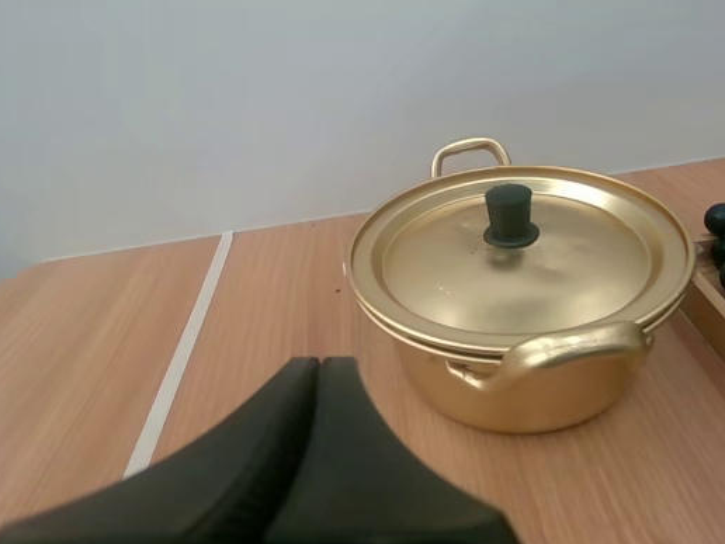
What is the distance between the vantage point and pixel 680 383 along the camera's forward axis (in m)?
0.276

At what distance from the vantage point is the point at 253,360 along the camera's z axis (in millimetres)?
354

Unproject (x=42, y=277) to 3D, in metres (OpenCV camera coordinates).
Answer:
(-0.288, 0.005, 0.504)

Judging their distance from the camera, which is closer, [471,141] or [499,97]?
[471,141]

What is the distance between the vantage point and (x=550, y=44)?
1.364ft

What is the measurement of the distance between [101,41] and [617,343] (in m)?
0.418

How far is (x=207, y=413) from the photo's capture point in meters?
0.322

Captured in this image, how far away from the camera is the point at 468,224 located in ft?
0.988

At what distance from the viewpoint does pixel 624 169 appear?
475mm

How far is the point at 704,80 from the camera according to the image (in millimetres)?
431

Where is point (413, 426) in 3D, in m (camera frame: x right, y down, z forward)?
(0.027, 0.080, 0.286)

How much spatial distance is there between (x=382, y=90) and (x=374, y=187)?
87 millimetres

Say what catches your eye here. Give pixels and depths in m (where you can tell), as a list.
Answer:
- black knob [509, 217]: 0.263 m
- gold pot [517, 339]

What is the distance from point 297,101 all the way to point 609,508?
1.168 feet

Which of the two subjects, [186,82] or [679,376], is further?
[186,82]

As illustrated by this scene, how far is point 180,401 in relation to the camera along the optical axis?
334 mm

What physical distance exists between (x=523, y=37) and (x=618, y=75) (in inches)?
3.48

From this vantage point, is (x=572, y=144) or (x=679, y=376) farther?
(x=572, y=144)
